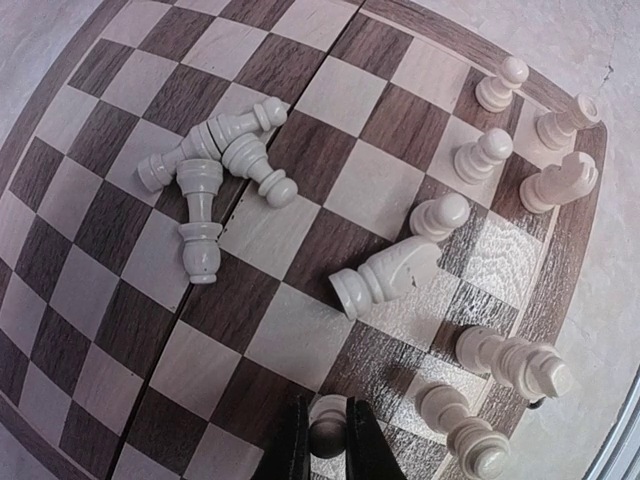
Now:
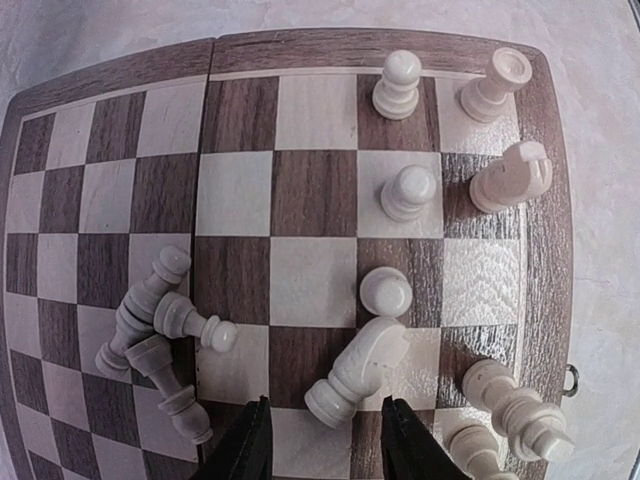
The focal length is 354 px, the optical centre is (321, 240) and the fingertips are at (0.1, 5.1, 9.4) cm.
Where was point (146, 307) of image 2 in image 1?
[226, 134]
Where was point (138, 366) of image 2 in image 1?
[184, 180]
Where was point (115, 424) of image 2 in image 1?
[107, 242]
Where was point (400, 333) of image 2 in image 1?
[436, 255]
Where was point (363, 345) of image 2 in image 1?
[405, 248]
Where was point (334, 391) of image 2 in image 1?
[362, 279]
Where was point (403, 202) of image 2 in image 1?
[480, 155]
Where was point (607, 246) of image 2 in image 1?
[597, 305]
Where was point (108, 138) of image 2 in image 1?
[250, 8]
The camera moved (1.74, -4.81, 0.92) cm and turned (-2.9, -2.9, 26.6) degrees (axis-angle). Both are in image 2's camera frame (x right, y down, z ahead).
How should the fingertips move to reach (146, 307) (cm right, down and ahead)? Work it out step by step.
In image 1: (226, 134)
Lens distortion: noticeable, but triangulation still works here
Corrected for the turn = (226, 134) rotated by (2.9, 2.9, -26.6) degrees = (202, 167)
Parallax in y = 167 - 307 = -140 px
Pixels from centre = 167 - 240 = -73 px
Depth = (focal length × move down - pixels from centre × move ahead) / parallax = (354 × (-4.81) - (-73) × 0.92) / (-140) = (-1702.74 - (-67.16)) / (-140) = -1635.58 / (-140) = 11.7 cm
Right of the camera ≈ -6.4 cm
Down from the camera ≈ 2.4 cm
From the fingertips = (right, down, depth) - fingertips = (-6.4, 2.4, 11.7) - (0.1, 5.1, 9.4) = (-6.5, -2.7, 2.3) cm
Between the fingers? no
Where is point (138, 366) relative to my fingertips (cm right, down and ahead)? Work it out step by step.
In image 1: (184, 180)
Lens distortion: too large to triangulate
Depth by eye ≈ 10.6 cm
Right of the camera ≈ -6.3 cm
Down from the camera ≈ 4.4 cm
From the fingertips = (right, down, depth) - fingertips = (-6.3, 4.4, 10.6) - (0.1, 5.1, 9.4) = (-6.4, -0.7, 1.2) cm
Between the fingers? no
